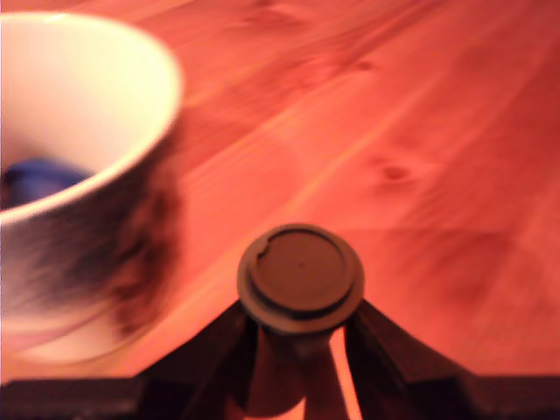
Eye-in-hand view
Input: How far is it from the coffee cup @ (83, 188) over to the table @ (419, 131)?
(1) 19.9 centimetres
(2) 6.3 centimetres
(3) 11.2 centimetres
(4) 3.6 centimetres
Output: (1)
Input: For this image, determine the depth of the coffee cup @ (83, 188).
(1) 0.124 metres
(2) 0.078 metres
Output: (2)
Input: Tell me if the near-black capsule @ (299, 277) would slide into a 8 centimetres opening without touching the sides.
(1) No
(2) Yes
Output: (2)
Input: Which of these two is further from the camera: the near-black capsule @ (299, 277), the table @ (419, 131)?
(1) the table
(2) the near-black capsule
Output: (1)
